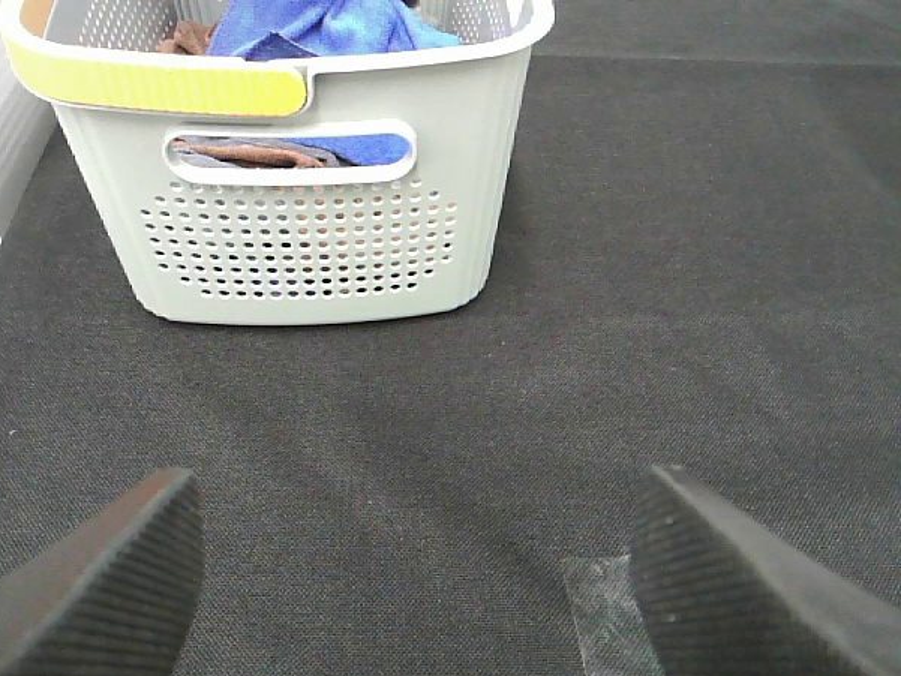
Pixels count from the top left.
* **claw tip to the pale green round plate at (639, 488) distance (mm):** not in this picture
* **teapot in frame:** 0
